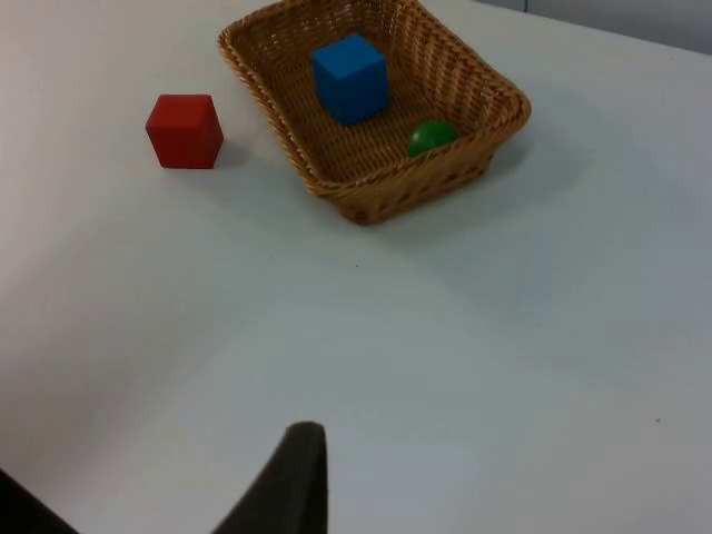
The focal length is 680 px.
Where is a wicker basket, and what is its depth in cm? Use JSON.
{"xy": [473, 94], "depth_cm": 58.2}
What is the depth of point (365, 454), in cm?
42.3
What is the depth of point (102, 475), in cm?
43.2
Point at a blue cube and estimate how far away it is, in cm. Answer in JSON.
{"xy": [349, 67], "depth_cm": 58.8}
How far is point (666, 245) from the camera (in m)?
0.515
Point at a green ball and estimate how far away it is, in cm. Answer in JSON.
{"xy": [434, 134], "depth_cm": 54.6}
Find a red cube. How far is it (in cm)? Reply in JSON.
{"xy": [184, 130], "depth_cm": 59.2}
